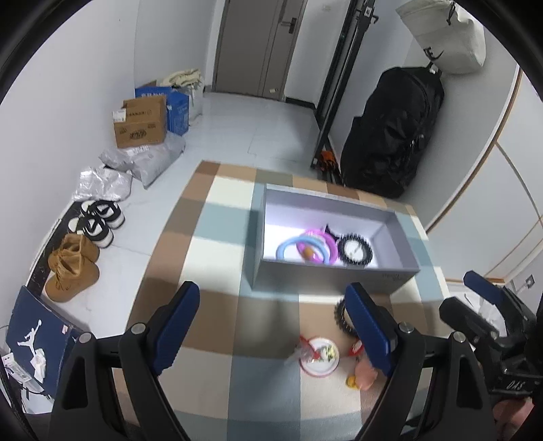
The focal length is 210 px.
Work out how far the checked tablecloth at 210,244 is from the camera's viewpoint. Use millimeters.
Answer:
235
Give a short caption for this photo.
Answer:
Robot gripper over small accessories on a table
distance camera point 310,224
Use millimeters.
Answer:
268
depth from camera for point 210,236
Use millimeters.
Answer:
242
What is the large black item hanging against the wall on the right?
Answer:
It looks like a black backpack.
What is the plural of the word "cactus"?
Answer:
Cacti or cactuses
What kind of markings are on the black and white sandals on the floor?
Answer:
Black and white stripes
